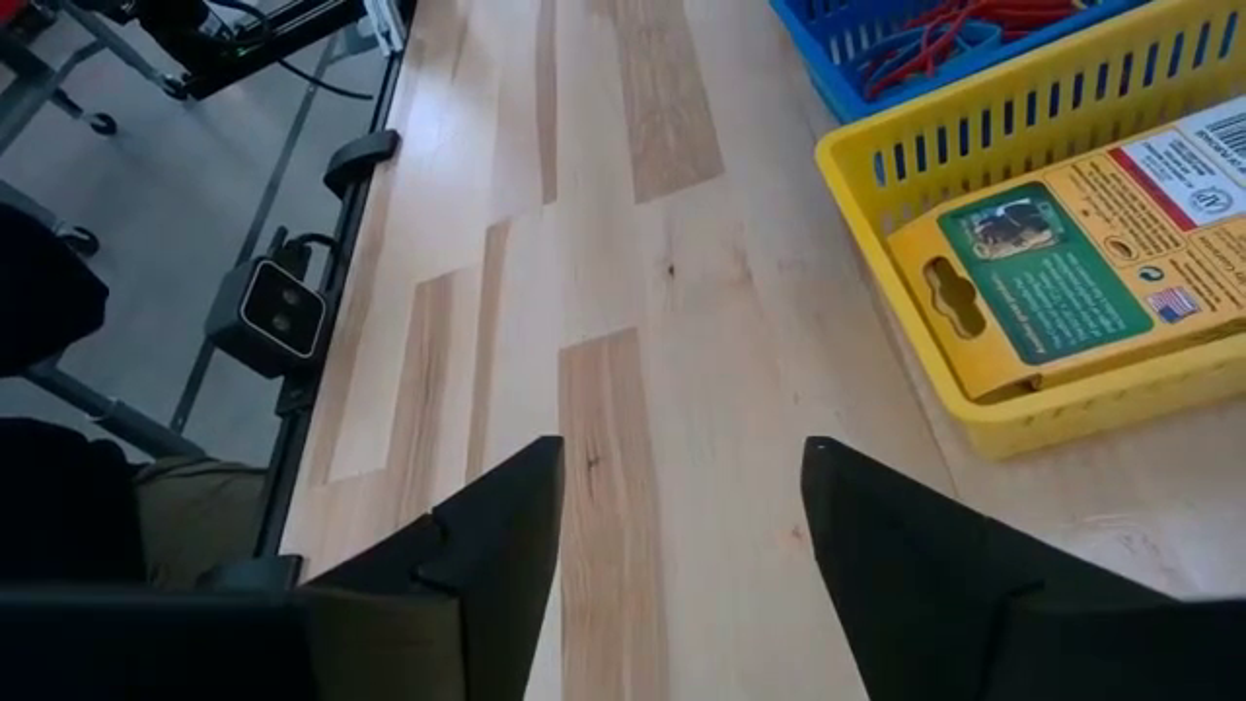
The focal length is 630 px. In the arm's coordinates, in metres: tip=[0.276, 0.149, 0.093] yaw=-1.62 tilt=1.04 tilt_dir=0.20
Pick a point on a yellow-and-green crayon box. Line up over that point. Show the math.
Yellow-and-green crayon box: at (1062, 263)
Going straight down, the gripper lands at: (798, 609)
Error right in the image ≈ 0.098 m
Error up in the image ≈ 0.084 m
Image right, in the arm's axes = (cos(yaw), sin(yaw)) = (cos(-1.62), sin(-1.62)) = (-0.049, -0.999)
Image up, in the arm's axes = (-sin(yaw), cos(yaw)) = (0.999, -0.049)
Move = error right · image right + error up · image up = 0.098 · (-0.049, -0.999) + 0.084 · (0.999, -0.049) = (0.079, -0.102) m
Target = tip + move = (0.276, 0.149) + (0.079, -0.102) = (0.355, 0.047) m
Length of the move = √(0.079² + (-0.102)²) = 0.129 m
Lined up to begin with (within 0.02 m)? 0.129 ≥ 0.02, so no
